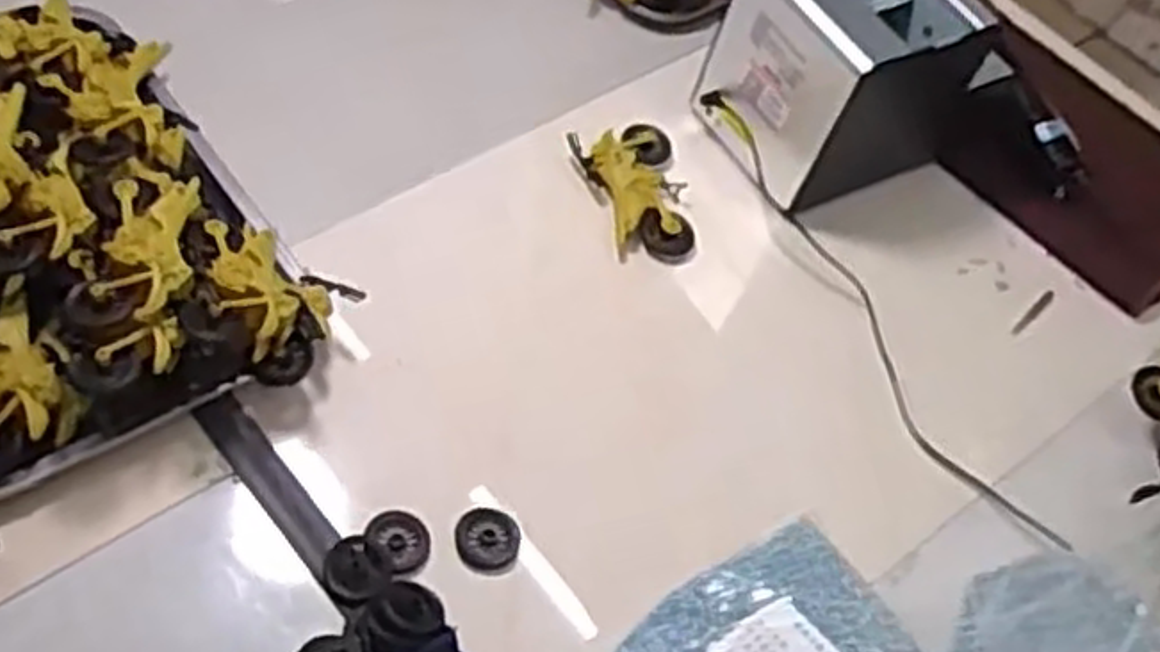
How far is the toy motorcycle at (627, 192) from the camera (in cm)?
86.8
